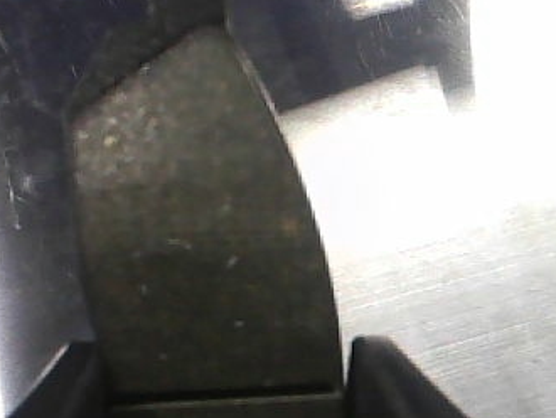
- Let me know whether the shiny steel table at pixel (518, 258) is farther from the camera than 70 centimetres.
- no
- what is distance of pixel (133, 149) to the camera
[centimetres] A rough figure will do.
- Estimated at 11 centimetres.
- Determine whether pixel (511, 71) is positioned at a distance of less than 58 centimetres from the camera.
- yes
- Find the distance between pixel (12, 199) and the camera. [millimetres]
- It's about 321 millimetres away.
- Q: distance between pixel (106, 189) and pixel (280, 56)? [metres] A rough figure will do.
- That's roughly 0.25 metres.
